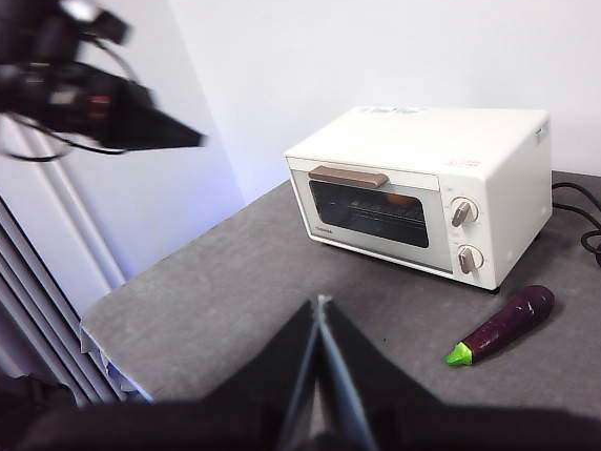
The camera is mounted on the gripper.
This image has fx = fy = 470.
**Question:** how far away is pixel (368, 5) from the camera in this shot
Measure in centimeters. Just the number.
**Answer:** 101.7

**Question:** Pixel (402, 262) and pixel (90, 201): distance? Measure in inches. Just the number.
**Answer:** 45.5

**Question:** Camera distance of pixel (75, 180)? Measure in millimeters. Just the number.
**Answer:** 1498

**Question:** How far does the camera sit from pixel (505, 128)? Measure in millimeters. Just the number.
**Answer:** 650

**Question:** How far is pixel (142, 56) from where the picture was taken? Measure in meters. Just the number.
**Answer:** 1.534

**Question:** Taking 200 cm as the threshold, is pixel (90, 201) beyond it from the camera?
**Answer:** Nope.

